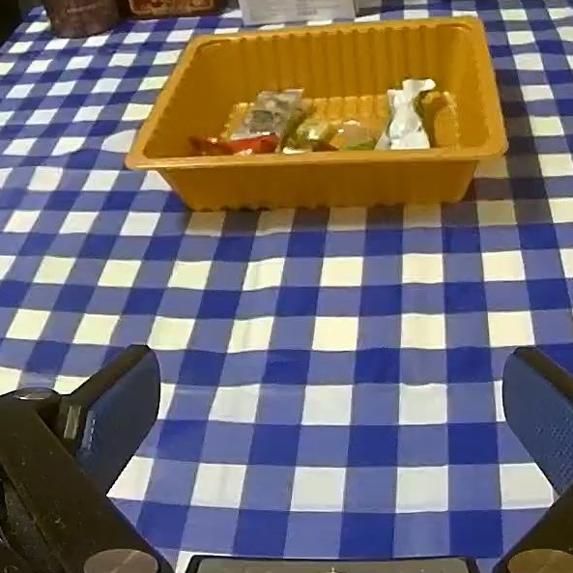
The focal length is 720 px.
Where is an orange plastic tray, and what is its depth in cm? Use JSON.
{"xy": [479, 88], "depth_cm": 55.7}
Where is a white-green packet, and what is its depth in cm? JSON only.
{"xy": [407, 117], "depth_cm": 59.7}
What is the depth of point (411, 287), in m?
0.480
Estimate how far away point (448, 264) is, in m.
0.494
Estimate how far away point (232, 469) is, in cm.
37.9
